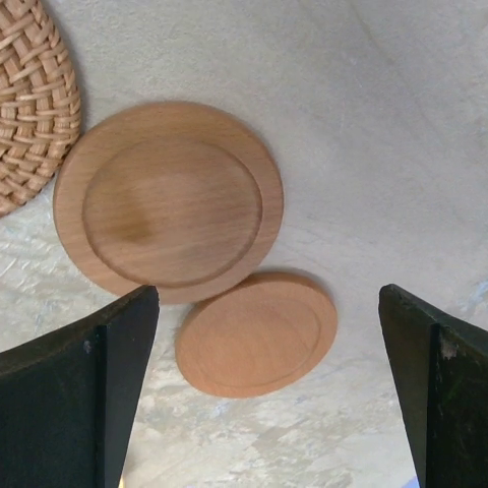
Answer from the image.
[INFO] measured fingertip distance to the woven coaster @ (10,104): 4 inches
